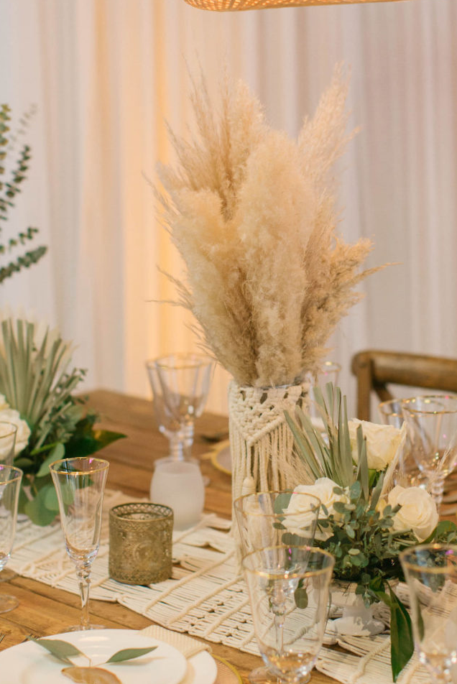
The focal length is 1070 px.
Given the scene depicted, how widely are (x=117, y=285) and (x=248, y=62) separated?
880mm

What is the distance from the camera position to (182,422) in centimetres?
173

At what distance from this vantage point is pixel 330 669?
1.12 m

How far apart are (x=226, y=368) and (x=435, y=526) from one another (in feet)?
1.06

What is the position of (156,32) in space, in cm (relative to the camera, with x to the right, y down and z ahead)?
(-23, -98, 336)

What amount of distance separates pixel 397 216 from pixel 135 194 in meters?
0.90

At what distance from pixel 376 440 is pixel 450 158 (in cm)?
182

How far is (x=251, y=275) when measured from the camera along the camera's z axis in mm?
1231

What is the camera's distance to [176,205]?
127cm

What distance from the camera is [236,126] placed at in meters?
1.29

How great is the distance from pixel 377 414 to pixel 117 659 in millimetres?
2107

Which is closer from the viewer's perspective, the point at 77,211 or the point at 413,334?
the point at 413,334

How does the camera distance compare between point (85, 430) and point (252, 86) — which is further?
point (252, 86)

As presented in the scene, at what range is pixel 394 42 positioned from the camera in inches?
116

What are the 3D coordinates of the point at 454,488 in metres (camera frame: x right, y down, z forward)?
(0.36, 0.23, 1.70)

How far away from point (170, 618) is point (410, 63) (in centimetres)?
206

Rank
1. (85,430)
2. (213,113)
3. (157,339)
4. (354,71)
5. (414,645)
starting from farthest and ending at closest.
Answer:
1. (157,339)
2. (354,71)
3. (85,430)
4. (213,113)
5. (414,645)

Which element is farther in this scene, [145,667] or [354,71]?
[354,71]

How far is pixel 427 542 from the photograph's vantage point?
3.83 feet

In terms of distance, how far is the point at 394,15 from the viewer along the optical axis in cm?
292

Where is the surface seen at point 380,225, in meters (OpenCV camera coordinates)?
(0.44, -0.34, 3.07)

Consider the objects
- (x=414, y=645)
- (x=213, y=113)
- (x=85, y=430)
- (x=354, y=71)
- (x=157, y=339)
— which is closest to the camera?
(x=414, y=645)

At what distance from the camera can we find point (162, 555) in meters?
1.35
